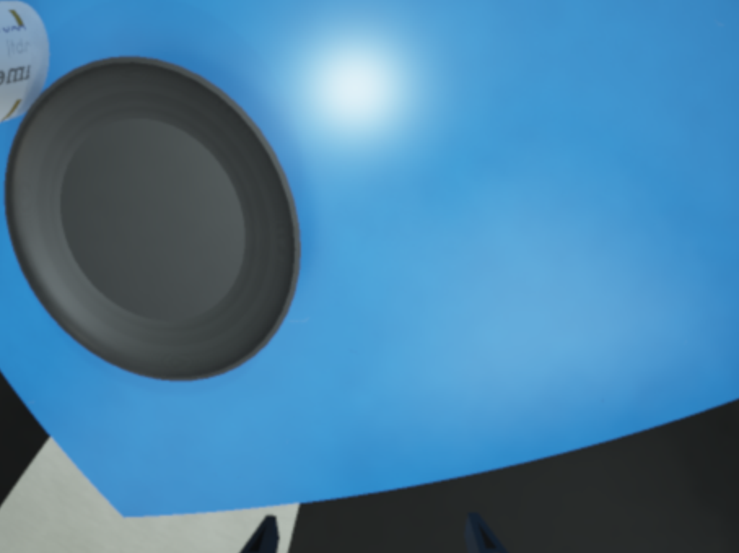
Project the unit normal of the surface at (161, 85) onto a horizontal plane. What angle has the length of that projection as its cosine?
64 deg
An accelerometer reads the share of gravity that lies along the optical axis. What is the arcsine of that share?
63 deg
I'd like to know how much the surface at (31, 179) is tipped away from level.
25 deg
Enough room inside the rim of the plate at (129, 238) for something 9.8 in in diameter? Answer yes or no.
No
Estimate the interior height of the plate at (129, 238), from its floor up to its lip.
0.6 in
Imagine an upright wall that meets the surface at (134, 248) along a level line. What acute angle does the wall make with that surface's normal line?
0 deg
